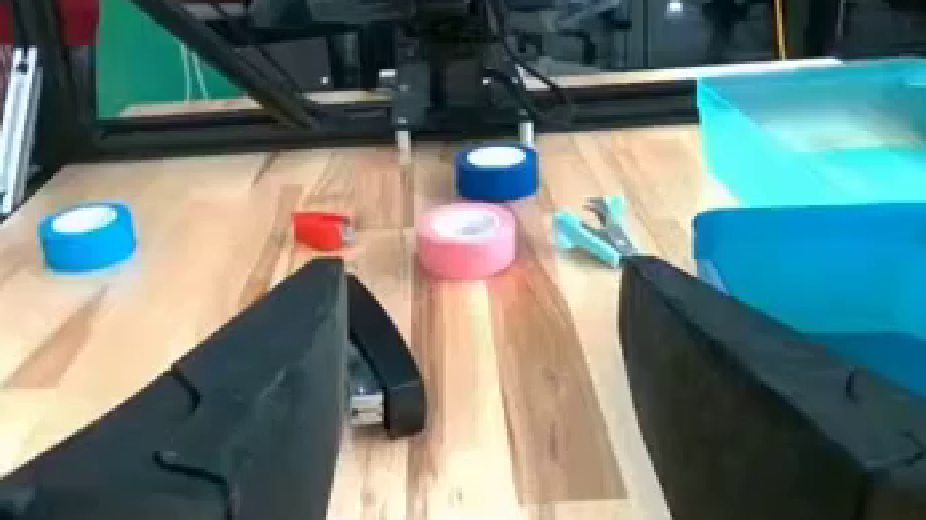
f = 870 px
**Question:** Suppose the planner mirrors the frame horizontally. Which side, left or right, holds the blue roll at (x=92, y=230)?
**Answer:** right

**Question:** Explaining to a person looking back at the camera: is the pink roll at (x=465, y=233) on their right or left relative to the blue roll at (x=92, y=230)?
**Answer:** left

